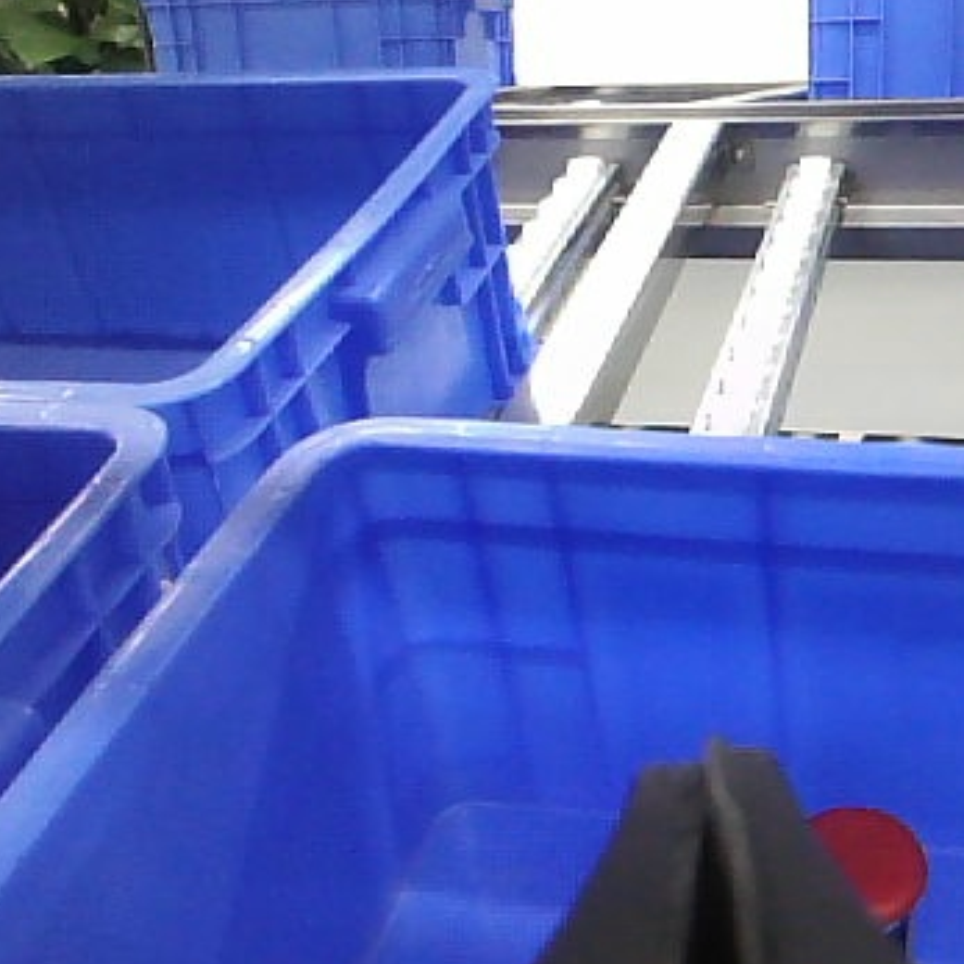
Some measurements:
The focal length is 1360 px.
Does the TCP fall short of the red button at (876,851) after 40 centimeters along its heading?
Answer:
Nope.
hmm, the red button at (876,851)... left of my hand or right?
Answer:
Pretty sure it's right.
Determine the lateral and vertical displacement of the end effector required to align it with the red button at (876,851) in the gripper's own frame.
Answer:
It's 4.9 centimeters right and 15.6 centimeters down in the gripper's frame.
